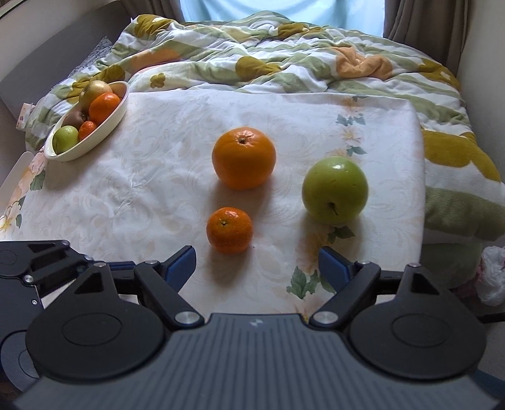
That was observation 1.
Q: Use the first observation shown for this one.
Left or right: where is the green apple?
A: right
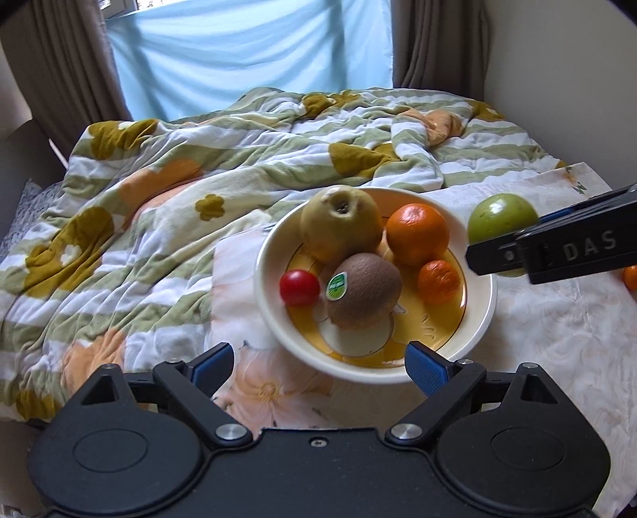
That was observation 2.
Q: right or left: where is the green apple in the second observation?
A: right
